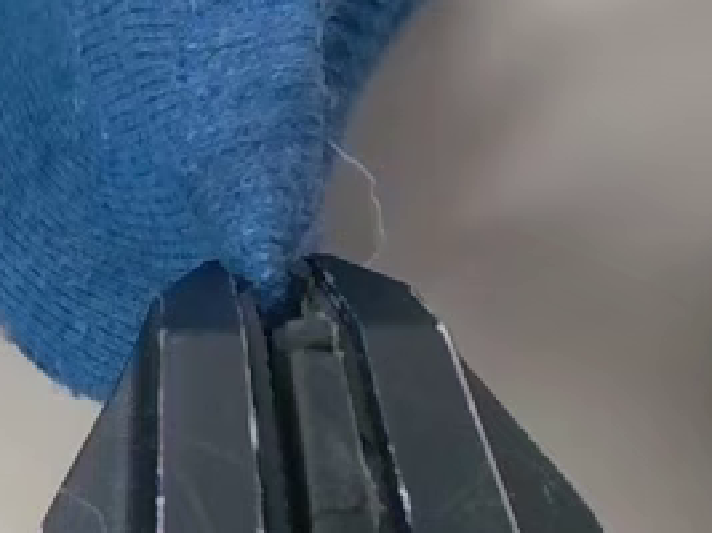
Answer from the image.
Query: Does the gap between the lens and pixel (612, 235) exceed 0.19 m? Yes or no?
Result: no
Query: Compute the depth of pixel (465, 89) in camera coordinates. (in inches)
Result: 5.9 in
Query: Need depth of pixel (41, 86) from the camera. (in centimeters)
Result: 12.0 cm
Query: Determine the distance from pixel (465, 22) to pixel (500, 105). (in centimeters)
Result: 1.4 cm
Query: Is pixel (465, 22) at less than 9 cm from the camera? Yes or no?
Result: no
